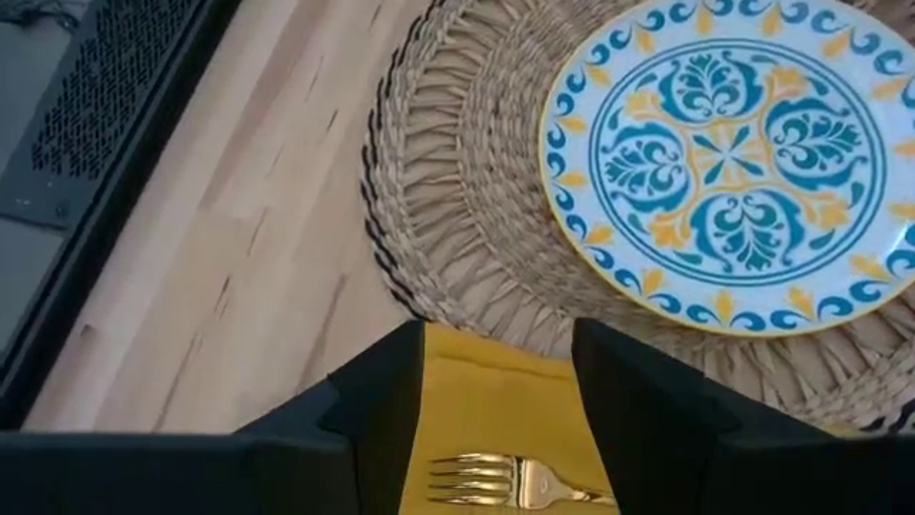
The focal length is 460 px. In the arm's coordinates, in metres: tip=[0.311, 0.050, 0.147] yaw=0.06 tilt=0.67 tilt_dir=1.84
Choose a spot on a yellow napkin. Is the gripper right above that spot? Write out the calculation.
Yellow napkin: pixel (492, 398)
Where the gripper would land: (527, 378)
Gap right in the picture ≈ -0.018 m
Gap up in the picture ≈ -0.010 m
Picture right, in the arm's axes = (cos(yaw), sin(yaw)) = (cos(0.06), sin(0.06)) = (0.998, 0.060)
Picture up, in the arm's axes = (-sin(yaw), cos(yaw)) = (-0.060, 0.998)
Move = gap right × picture right + gap up × picture up = -0.018 × (0.998, 0.060) + (-0.010) × (-0.060, 0.998) = (-0.017, -0.011) m
Goal = tip + move = (0.311, 0.050) + (-0.017, -0.011) = (0.294, 0.039) m
Distance to move = √((-0.017)² + (-0.011)²) = 0.02025 m
Lined up (within 0.02 m)? 0.02025 ≥ 0.02, so no
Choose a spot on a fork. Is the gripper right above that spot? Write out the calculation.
Fork: pixel (522, 481)
Where the gripper would land: (527, 378)
Gap right in the picture ≈ -0.004 m
Gap up in the picture ≈ -0.051 m
Picture right, in the arm's axes = (cos(yaw), sin(yaw)) = (cos(0.06), sin(0.06)) = (0.998, 0.060)
Picture up, in the arm's axes = (-sin(yaw), cos(yaw)) = (-0.060, 0.998)
Move = gap right × picture right + gap up × picture up = -0.004 × (0.998, 0.060) + (-0.051) × (-0.060, 0.998) = (-0.001, -0.051) m
Goal = tip + move = (0.311, 0.050) + (-0.001, -0.051) = (0.310, -0.001) m
Distance to move = √((-0.001)² + (-0.051)²) = 0.051 m
Lined up (within 0.02 m)? 0.051 ≥ 0.02, so no
